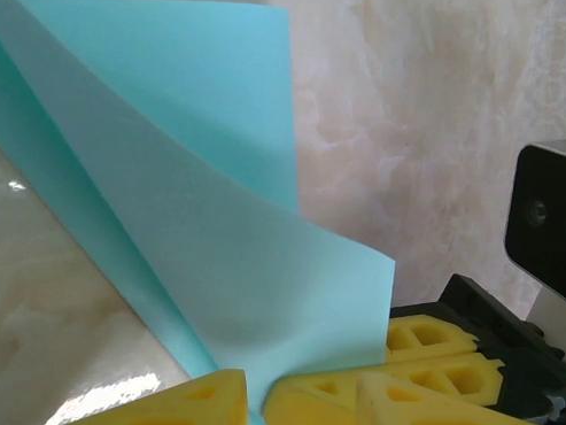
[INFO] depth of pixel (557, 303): 13.6 centimeters
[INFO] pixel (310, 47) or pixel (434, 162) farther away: pixel (434, 162)
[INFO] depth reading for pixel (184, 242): 10.7 centimeters
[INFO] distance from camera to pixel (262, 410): 11.3 centimeters
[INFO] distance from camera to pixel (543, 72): 34.1 centimeters
